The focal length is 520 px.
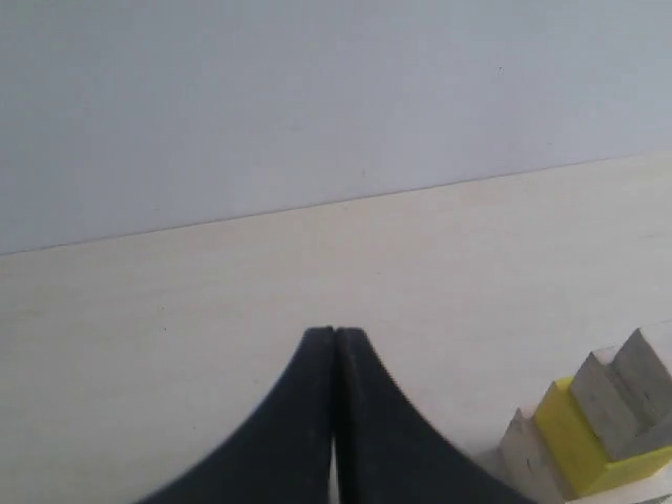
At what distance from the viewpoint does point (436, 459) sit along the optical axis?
69 millimetres

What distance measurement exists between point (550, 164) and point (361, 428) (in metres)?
0.70

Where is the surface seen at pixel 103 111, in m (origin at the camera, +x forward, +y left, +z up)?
(0.520, 0.230, 0.117)

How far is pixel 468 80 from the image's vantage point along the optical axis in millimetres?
579

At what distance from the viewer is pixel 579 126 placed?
66.2cm

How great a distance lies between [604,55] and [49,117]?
595 millimetres

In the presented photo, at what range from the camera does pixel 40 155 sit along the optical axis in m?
0.54

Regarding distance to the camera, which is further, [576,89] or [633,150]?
[633,150]

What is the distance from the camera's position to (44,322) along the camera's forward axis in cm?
56.4

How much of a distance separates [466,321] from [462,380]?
6.9 centimetres

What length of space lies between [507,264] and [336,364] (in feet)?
1.78

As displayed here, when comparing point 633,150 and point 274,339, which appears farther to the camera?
point 633,150

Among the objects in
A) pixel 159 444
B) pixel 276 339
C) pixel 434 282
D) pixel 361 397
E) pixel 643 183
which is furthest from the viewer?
pixel 643 183

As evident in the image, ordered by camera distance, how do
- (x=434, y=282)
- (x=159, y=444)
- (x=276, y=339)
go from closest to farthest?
(x=159, y=444)
(x=276, y=339)
(x=434, y=282)

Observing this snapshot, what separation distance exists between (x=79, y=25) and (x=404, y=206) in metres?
0.41

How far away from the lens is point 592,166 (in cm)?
71.6

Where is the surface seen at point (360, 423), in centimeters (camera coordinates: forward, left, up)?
(7.8, -0.4, -2.9)

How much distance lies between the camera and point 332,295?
0.58 metres

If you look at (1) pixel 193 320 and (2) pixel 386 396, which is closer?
(2) pixel 386 396

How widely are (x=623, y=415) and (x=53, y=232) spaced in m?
0.60

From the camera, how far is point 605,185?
2.260 ft

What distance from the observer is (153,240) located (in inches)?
25.40

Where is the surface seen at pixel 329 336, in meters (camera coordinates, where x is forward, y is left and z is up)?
(0.110, 0.001, -0.023)
